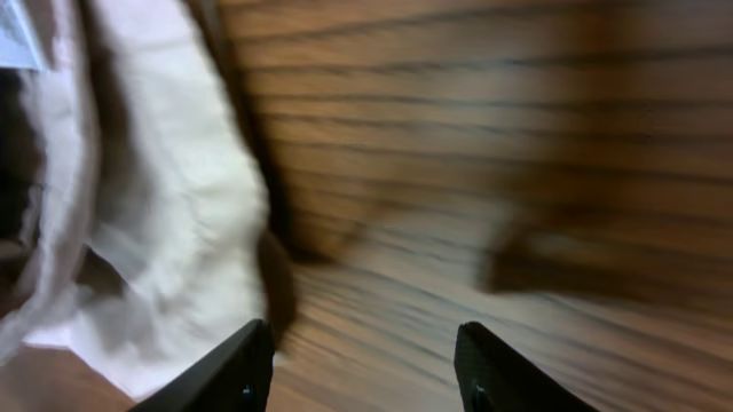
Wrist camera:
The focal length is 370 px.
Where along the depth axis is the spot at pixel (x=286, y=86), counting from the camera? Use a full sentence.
The spot at pixel (x=286, y=86) appears at a camera distance of 0.108 m.
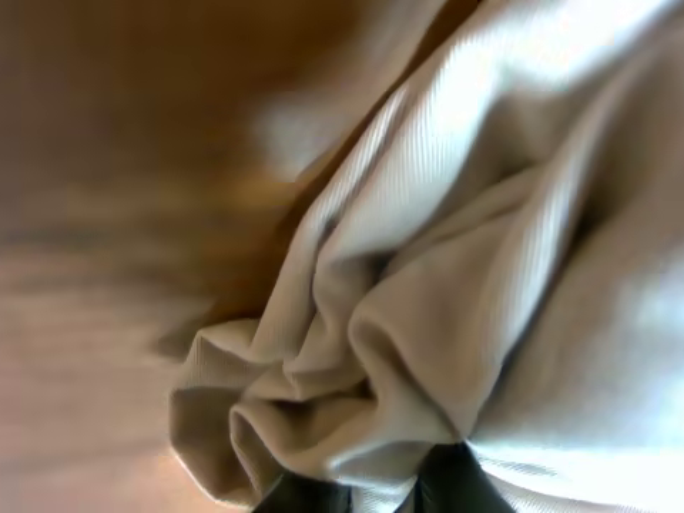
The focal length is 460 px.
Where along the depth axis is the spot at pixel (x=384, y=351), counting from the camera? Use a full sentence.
The spot at pixel (x=384, y=351) appears at a camera distance of 0.082 m.
